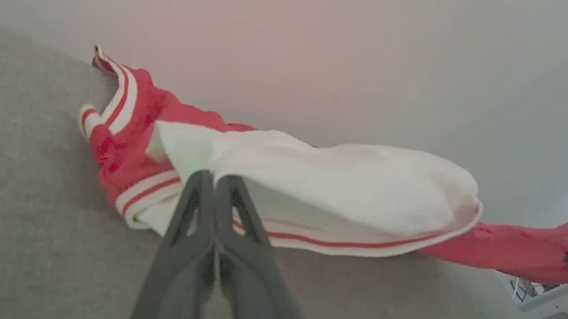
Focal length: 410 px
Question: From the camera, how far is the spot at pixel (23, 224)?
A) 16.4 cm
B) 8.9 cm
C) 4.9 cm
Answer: A)

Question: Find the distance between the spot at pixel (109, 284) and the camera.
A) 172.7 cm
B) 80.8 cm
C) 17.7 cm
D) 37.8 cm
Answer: C)

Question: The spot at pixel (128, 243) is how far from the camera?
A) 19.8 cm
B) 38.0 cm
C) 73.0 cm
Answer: A)

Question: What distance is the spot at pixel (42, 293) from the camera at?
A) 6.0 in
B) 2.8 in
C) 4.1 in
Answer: A)

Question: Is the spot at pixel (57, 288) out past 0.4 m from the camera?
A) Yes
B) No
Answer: B)

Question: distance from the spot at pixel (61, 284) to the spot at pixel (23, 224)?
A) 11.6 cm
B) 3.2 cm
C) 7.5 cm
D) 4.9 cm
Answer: B)

